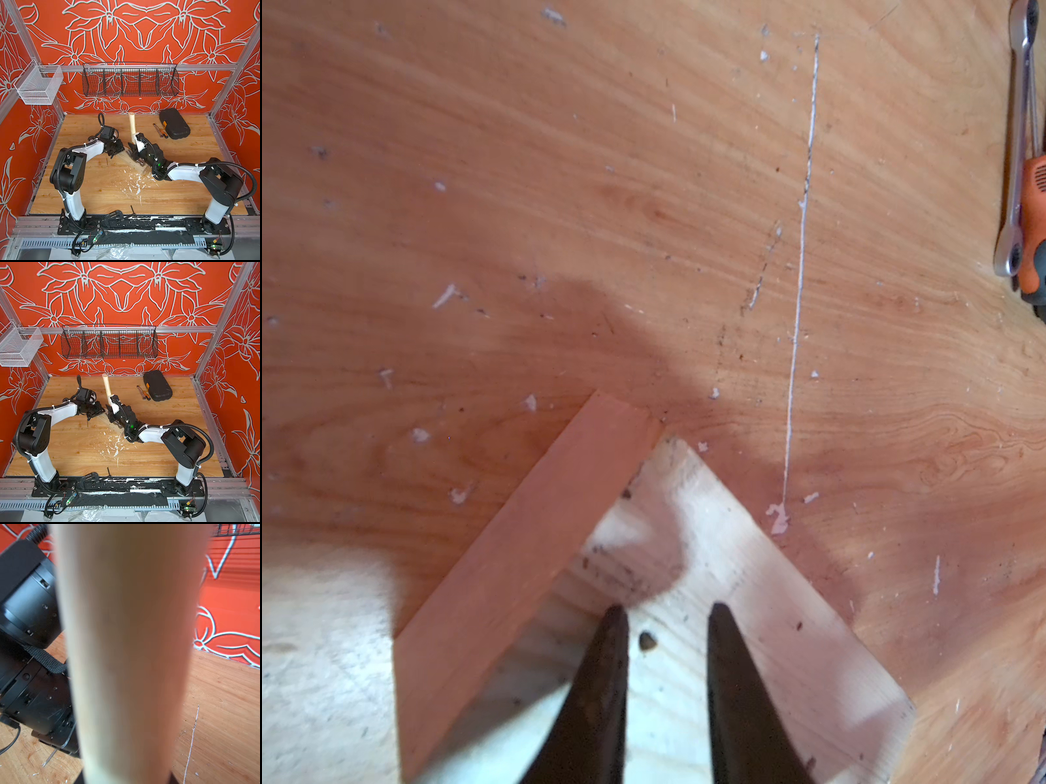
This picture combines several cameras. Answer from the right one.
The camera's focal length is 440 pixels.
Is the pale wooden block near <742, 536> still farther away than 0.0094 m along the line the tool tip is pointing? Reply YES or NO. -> YES
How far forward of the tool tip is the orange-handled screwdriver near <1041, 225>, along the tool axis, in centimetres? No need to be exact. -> 21 cm
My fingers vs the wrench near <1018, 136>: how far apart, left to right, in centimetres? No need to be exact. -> right 21 cm
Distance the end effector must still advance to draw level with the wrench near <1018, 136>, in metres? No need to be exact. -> 0.23 m
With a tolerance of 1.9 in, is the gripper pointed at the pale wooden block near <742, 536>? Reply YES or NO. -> YES
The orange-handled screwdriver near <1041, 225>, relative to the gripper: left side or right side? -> right
